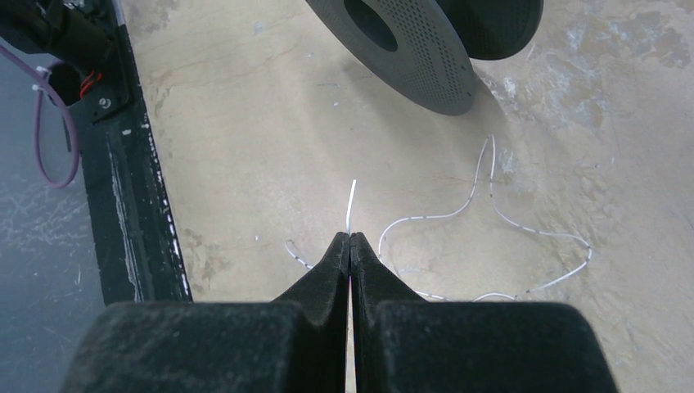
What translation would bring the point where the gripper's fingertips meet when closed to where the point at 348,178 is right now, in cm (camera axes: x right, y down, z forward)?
(-0.4, -4.0, 21.4)

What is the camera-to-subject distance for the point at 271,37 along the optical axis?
422 millimetres

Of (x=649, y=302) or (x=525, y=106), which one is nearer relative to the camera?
(x=649, y=302)

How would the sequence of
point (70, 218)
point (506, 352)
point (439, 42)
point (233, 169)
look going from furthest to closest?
point (70, 218)
point (233, 169)
point (439, 42)
point (506, 352)

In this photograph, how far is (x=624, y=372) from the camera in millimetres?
272

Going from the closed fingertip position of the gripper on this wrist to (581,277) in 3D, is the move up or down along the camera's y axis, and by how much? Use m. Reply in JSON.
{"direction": "down", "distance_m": 0.047}

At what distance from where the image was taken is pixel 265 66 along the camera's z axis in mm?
417

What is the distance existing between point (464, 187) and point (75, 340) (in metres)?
0.477

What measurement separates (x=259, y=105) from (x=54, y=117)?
325 mm

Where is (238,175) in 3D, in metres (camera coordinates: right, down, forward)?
(-0.130, -0.030, 0.401)

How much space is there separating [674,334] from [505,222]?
0.145 metres

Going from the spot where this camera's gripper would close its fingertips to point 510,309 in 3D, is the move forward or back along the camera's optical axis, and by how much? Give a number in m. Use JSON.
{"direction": "back", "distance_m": 0.116}

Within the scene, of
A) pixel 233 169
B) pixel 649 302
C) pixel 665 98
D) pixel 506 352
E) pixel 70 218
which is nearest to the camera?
pixel 506 352

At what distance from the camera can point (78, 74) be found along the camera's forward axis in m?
0.486

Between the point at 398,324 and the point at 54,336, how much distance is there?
56.0 cm

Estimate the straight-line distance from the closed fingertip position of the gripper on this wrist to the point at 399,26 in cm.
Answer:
15.8

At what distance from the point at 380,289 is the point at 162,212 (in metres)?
0.407

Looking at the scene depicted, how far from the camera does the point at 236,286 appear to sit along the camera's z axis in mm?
378

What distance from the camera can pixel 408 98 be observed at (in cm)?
35.1

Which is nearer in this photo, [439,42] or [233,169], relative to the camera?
[439,42]

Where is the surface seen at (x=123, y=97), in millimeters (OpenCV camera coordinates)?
(-301, -136, 459)

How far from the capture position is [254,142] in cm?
40.3

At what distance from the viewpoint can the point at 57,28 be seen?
414 mm

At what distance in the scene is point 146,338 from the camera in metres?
0.033

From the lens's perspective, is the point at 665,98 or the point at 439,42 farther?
the point at 665,98

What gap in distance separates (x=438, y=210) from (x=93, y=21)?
541mm

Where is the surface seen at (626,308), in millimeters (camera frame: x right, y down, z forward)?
(216, 84, 278)
